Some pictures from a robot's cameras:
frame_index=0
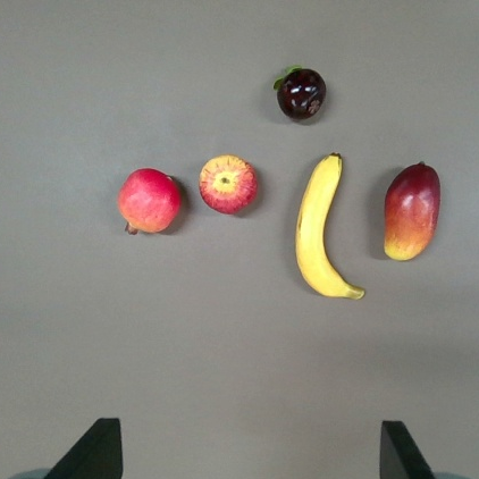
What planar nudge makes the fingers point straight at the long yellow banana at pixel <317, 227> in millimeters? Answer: 59mm right and 90mm up should do it.
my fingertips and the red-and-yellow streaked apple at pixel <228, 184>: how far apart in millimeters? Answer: 408mm away.
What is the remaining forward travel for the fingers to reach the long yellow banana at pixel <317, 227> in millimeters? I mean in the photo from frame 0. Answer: 404mm along the approach axis.
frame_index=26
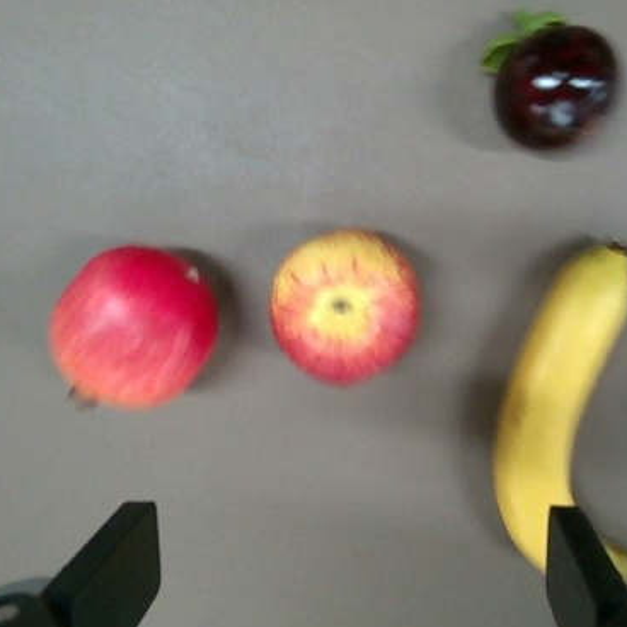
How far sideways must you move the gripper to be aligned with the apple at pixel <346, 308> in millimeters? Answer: Roughly 11mm left.
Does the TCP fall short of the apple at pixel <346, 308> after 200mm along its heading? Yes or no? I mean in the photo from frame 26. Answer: No
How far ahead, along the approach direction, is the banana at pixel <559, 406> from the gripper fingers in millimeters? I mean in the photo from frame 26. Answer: 167mm forward.
